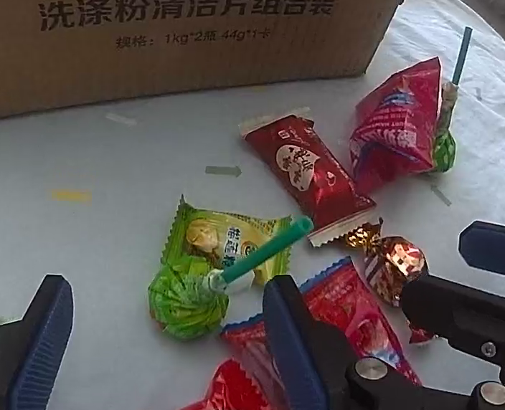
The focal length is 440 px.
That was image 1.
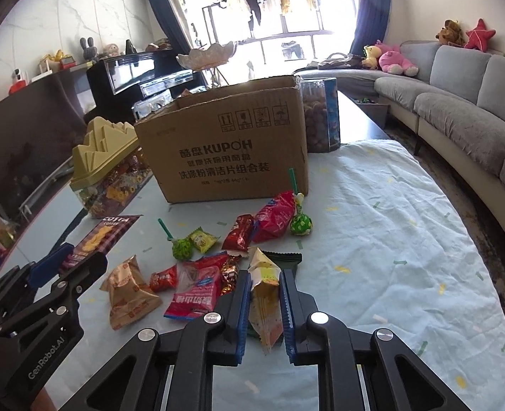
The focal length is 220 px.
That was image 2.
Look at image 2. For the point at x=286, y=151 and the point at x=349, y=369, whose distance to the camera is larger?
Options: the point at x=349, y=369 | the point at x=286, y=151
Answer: the point at x=286, y=151
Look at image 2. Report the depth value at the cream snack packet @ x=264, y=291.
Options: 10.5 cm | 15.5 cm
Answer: 10.5 cm
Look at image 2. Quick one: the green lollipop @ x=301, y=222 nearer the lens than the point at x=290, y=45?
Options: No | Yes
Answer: Yes
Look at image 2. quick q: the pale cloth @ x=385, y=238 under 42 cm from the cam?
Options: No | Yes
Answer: Yes
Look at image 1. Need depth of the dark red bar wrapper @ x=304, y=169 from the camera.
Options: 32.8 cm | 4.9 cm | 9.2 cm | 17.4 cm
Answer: 17.4 cm
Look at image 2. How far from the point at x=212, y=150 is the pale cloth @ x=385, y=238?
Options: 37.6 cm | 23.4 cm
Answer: 23.4 cm
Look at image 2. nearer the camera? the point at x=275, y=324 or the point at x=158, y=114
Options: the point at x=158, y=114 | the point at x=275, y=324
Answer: the point at x=275, y=324
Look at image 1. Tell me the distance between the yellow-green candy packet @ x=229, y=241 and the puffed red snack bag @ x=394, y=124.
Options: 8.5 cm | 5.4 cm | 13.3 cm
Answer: 8.5 cm
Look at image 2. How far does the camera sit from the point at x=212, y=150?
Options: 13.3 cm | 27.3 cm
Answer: 27.3 cm
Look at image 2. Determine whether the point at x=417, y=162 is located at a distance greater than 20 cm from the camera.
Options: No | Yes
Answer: Yes
